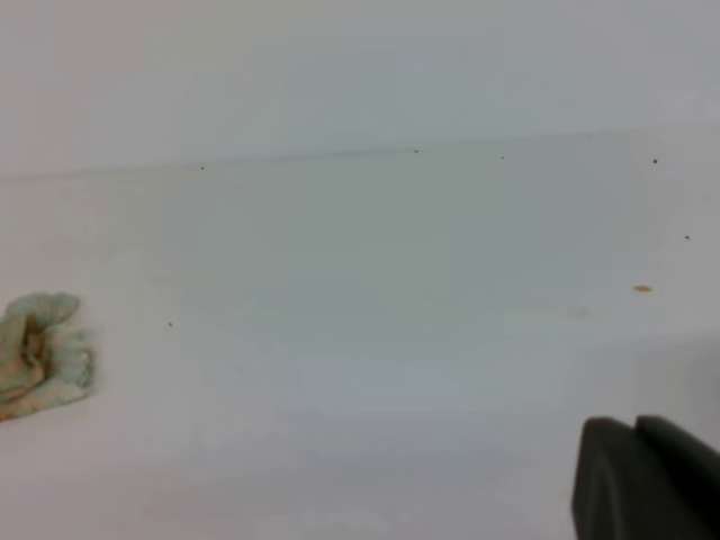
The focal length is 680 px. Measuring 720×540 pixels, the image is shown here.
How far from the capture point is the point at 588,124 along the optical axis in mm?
544

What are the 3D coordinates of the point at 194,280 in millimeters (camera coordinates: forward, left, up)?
(440, 99, 6)

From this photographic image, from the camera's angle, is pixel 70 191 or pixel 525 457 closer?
pixel 525 457

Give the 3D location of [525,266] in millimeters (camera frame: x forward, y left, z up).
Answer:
(453, -118, 16)

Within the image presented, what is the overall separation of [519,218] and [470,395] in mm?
172

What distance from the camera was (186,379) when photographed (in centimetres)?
37.5

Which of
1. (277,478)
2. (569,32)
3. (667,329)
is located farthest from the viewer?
(569,32)

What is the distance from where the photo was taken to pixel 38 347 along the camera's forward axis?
0.38 metres

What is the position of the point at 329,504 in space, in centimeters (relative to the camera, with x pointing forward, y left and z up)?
(31.7, 0.9, -9.9)

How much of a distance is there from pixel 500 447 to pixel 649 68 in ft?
1.09

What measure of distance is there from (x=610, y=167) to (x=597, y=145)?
2.7cm

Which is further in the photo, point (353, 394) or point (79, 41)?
point (79, 41)

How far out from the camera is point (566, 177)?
52.4 centimetres

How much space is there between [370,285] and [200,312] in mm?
108

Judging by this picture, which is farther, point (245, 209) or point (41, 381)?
point (245, 209)

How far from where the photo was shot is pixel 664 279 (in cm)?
44.0

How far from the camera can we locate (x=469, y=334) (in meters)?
0.41

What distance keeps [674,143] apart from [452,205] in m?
0.20

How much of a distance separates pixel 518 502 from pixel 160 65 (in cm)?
37.2

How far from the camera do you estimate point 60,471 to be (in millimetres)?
327

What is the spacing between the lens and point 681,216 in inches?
19.11

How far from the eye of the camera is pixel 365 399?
1.204 feet

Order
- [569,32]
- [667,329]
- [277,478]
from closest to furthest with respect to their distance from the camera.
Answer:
[277,478] < [667,329] < [569,32]
